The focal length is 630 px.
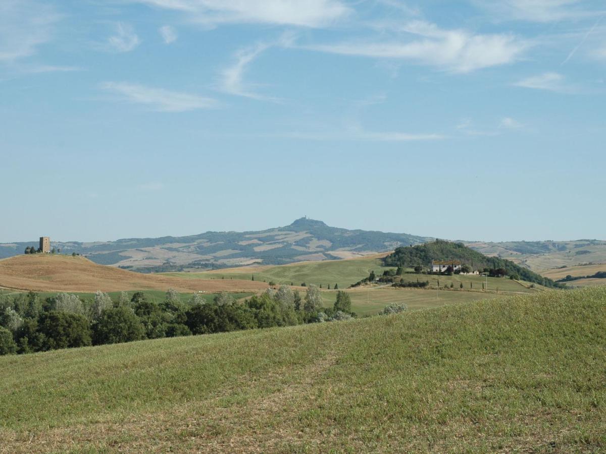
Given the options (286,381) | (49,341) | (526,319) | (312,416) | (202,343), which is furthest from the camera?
(49,341)

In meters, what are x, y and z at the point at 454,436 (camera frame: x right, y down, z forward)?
(4.27, 5.91, 17.67)

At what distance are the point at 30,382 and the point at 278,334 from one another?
574 inches

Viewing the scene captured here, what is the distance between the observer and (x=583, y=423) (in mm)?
17703

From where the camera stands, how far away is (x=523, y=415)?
19250 millimetres

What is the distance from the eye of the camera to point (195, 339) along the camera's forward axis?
156 ft

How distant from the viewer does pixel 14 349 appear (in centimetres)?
6356

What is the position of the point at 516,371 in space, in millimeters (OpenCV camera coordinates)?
(8444, 5726, 24781)

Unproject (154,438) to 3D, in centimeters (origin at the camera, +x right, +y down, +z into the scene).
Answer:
(-465, 661, 1959)

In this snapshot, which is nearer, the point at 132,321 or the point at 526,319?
the point at 526,319

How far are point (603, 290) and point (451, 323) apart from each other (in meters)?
11.0

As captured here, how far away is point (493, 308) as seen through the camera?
122ft

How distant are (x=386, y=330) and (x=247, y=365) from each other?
888 cm

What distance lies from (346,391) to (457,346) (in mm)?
8254

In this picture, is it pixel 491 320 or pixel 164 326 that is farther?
pixel 164 326

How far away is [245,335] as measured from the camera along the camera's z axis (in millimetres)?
45594

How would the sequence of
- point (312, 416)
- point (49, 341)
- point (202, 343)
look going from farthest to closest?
point (49, 341), point (202, 343), point (312, 416)

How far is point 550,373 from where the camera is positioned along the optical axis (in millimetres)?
24109

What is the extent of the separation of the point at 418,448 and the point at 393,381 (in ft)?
27.1

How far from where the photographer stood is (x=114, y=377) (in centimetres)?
3225

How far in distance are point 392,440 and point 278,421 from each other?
4311mm

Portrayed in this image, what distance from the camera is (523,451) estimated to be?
15984 mm

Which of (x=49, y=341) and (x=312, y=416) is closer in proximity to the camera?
(x=312, y=416)
